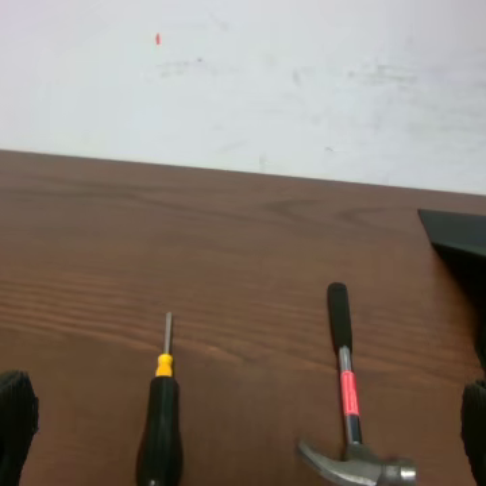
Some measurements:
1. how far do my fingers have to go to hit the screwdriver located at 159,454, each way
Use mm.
left by 50 mm, then down by 138 mm, then forward by 95 mm
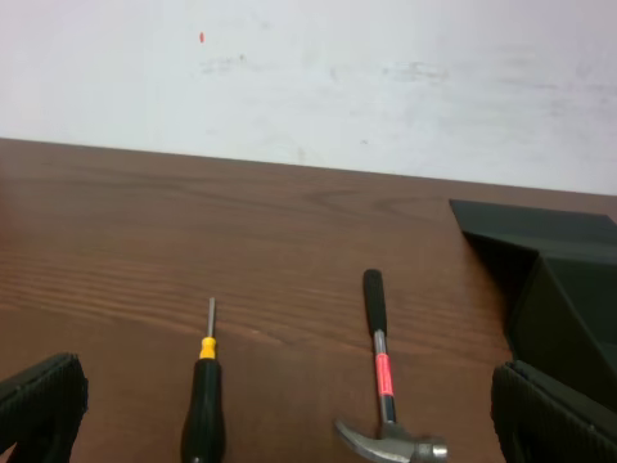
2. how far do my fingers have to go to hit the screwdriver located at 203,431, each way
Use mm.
left by 50 mm, then down by 138 mm, then forward by 95 mm
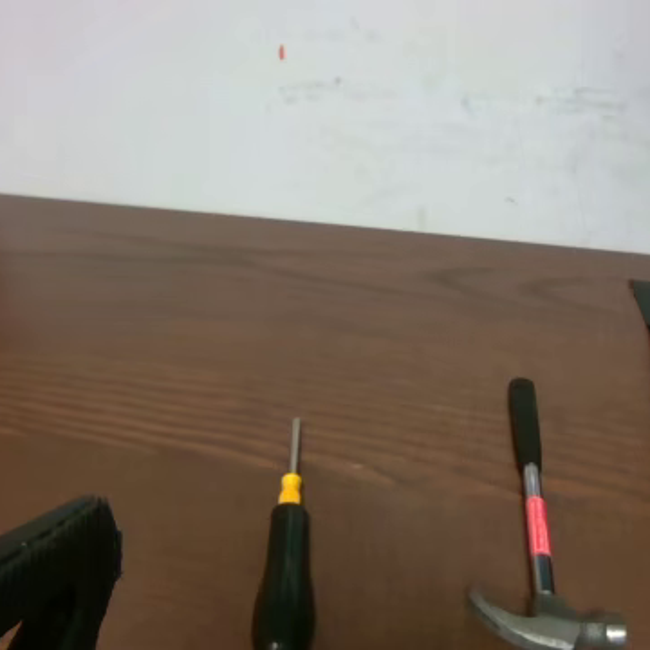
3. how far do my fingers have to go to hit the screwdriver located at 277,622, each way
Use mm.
left by 52 mm, then down by 139 mm, then forward by 88 mm
